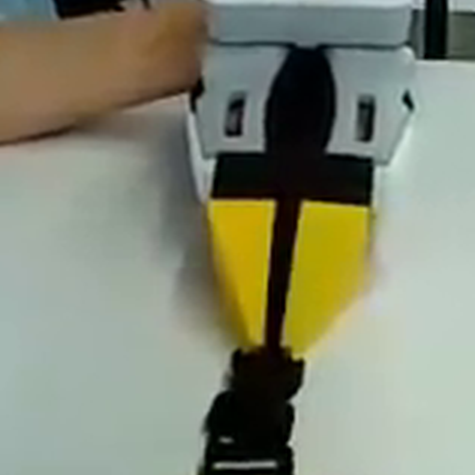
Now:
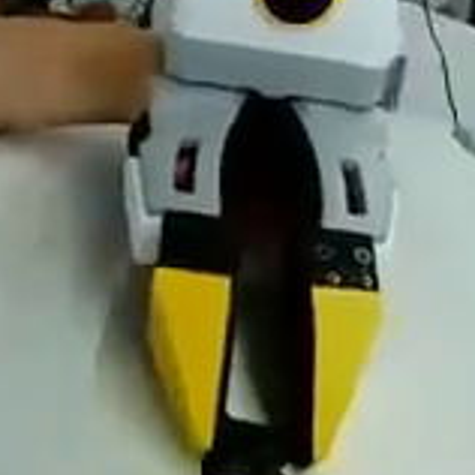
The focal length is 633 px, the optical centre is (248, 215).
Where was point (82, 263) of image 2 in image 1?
[158, 226]
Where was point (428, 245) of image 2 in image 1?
out of view
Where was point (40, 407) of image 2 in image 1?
[119, 355]
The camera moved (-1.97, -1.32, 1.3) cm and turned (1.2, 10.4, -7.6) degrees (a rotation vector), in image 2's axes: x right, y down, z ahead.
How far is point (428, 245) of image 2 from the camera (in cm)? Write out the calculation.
In image 1: out of view, so can't triangulate
Depth ≈ 29.1 cm
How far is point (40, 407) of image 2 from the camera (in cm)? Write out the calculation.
In image 1: (119, 355)
Lens distortion: too large to triangulate
Depth ≈ 15.3 cm
